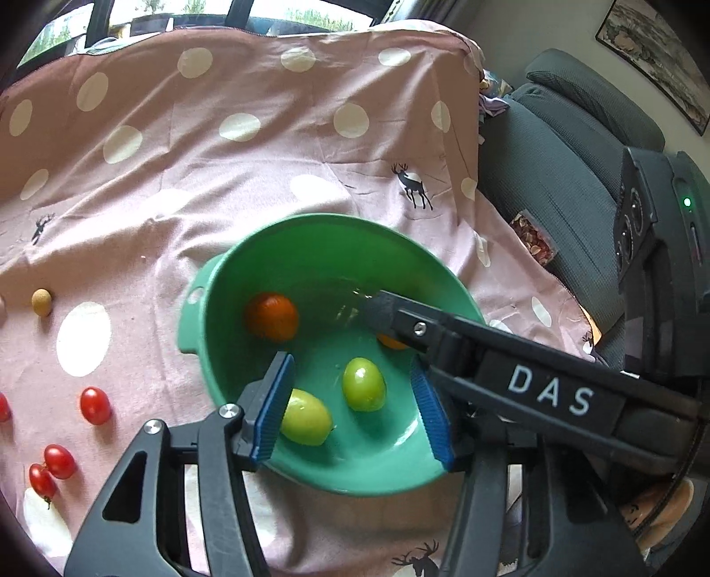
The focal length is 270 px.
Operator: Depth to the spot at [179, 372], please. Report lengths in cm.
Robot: Around 15.0 cm.
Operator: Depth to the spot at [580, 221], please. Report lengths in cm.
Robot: Around 46.9 cm.
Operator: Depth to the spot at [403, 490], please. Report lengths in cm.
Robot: Around 10.5 cm.
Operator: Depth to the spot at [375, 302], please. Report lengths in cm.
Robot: Around 12.9 cm.
